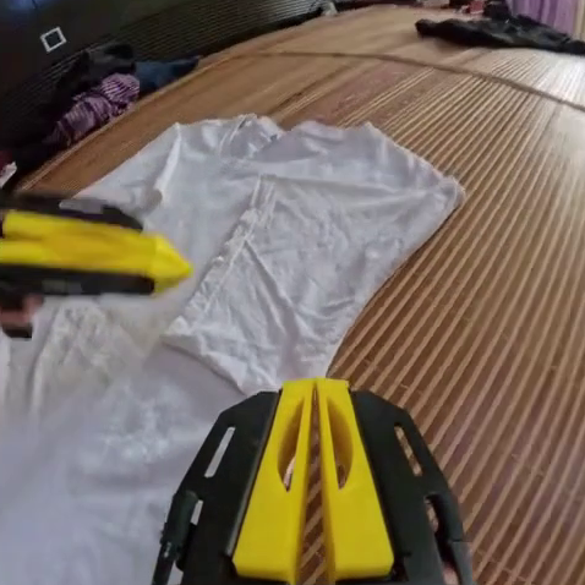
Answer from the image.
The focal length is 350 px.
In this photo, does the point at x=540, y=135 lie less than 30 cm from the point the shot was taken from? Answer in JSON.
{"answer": false}
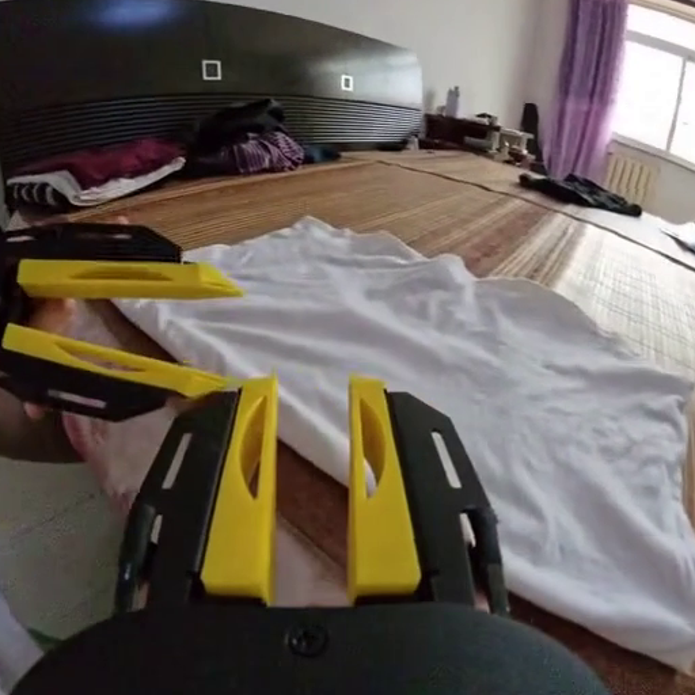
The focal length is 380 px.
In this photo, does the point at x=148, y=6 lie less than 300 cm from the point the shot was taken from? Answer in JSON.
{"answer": true}
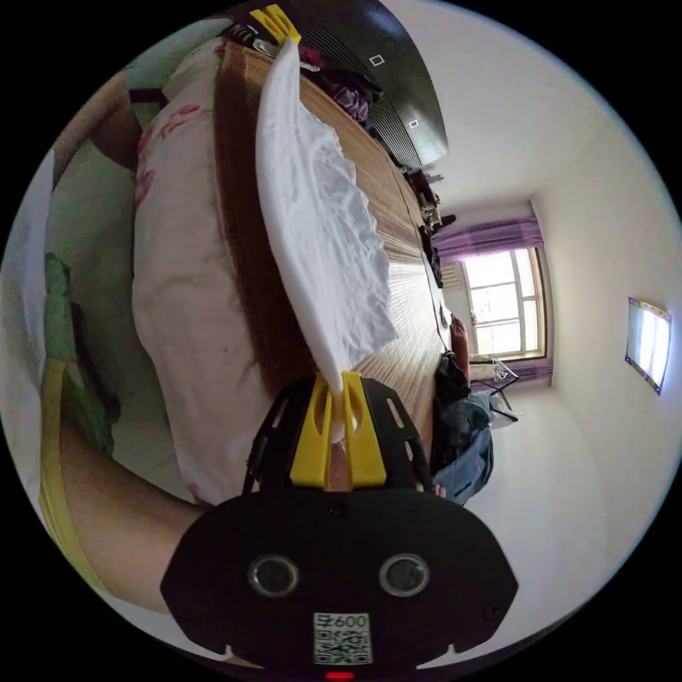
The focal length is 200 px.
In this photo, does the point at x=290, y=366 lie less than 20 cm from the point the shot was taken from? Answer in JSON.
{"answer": false}
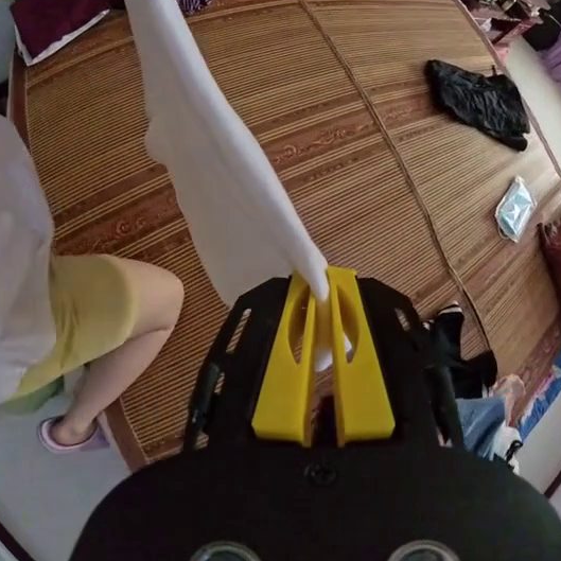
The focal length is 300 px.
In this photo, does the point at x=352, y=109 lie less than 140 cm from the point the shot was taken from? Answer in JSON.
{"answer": true}
